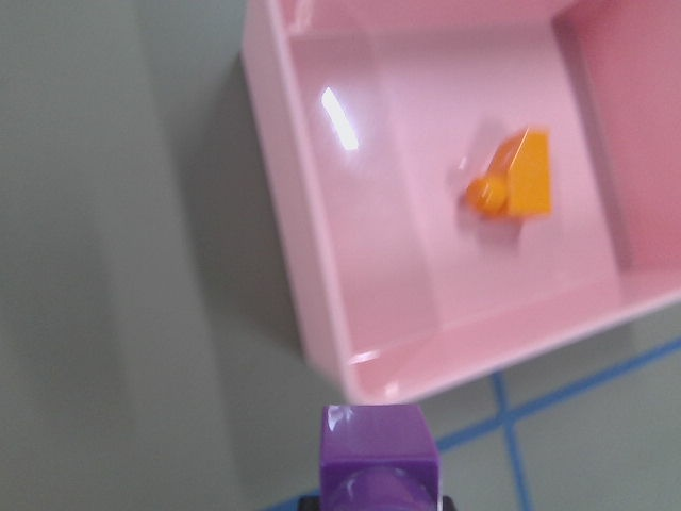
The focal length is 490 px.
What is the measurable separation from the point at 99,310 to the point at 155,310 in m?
0.031

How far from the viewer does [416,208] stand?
0.361 meters

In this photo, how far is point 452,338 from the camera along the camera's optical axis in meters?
0.333

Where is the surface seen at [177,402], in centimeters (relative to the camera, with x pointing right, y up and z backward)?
(-9.7, -8.6, -29.4)

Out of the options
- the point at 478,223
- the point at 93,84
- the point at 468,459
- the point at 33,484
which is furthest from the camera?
the point at 478,223

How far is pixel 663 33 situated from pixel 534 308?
0.779 feet

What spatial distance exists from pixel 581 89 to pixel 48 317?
442 millimetres

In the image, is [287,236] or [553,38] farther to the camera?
[553,38]

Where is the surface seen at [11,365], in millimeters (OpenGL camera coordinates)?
(-179, -58, -268)

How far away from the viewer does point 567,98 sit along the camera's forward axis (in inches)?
16.68

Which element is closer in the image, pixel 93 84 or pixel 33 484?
pixel 33 484

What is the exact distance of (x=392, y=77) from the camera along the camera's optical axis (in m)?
0.367

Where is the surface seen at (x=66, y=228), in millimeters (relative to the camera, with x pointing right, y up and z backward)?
(-158, 17, -285)

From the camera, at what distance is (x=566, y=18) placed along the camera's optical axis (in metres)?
0.434

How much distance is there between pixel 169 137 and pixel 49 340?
137 millimetres

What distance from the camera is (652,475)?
40.7 cm

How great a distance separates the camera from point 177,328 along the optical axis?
298 millimetres

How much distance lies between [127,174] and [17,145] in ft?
0.196

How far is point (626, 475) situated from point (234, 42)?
0.443 meters

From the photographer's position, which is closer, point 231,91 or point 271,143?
point 271,143

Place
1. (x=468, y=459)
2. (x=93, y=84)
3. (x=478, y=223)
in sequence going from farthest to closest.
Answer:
1. (x=478, y=223)
2. (x=468, y=459)
3. (x=93, y=84)

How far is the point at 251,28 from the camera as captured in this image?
29.5cm

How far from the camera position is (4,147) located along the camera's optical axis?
0.916 feet
